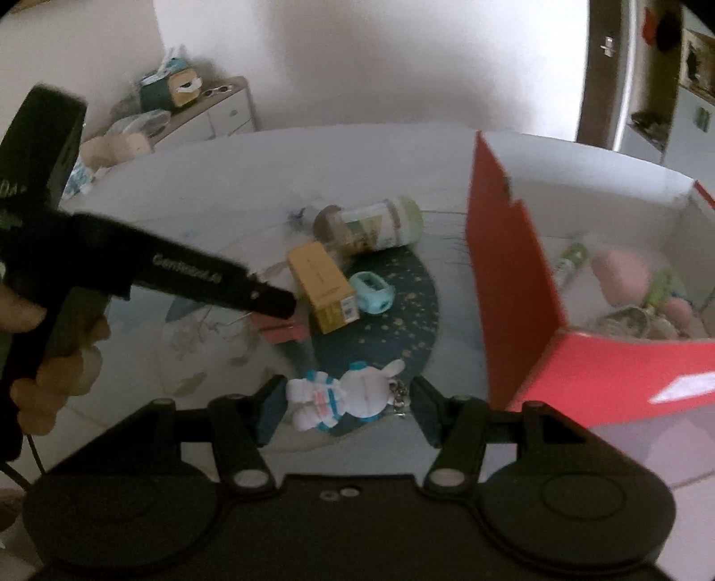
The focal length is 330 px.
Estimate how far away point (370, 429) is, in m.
0.19
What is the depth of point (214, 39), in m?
0.86
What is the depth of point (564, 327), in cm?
10.0
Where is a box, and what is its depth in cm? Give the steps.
Location: (331, 295)
Opposite edges: (306, 293), (343, 275)
Span in pixels = √((343 − 306)² + (293 − 275)²) = 41 px
Actual span ≈ 2.9 cm
Distance = focal length × actual span / span in pixels = 330 × 2.9 / 41 = 23.3 cm
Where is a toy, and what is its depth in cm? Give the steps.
Location: (363, 392)
Opposite edges: (301, 404), (397, 384)
Span in pixels = √((397 − 301)² + (404 − 384)²) = 98 px
Actual span ≈ 4.0 cm
Distance = focal length × actual span / span in pixels = 330 × 4.0 / 98 = 13.5 cm
